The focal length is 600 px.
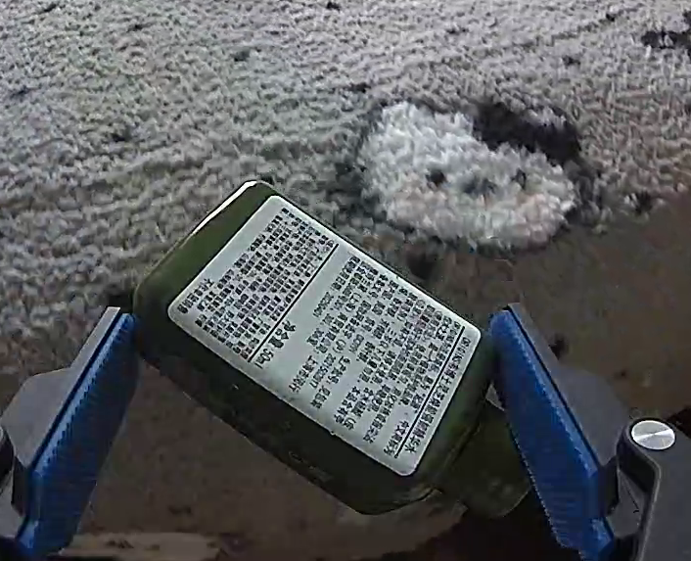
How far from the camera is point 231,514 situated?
0.231 m

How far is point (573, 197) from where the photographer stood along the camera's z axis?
0.221 m

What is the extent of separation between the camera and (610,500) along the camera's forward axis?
0.234 feet

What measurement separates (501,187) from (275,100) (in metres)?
0.097

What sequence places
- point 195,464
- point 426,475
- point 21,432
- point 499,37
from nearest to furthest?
point 21,432
point 426,475
point 195,464
point 499,37

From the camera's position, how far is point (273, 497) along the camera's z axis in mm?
230

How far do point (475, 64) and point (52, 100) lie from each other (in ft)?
0.621

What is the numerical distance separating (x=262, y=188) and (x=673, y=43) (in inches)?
10.98

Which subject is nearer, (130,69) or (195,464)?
(195,464)

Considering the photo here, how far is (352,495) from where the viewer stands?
102mm

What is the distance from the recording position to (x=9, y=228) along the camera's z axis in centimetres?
19.4

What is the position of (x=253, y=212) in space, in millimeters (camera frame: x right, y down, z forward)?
(-18, -13, 114)

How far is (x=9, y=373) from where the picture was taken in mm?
176

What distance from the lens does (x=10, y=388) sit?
176mm

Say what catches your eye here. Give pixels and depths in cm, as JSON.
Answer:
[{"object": "blanket", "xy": [219, 79], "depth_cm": 24.3}]

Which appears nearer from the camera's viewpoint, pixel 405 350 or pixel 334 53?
pixel 405 350

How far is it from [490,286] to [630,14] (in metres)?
0.209

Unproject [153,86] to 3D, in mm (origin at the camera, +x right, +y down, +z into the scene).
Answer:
(-83, -81, 240)
